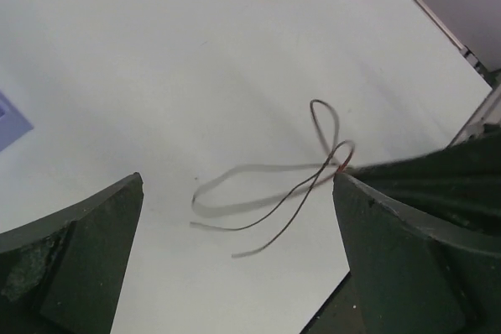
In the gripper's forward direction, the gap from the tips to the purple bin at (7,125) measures 0.163 m.
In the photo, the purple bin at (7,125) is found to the left of the gripper.
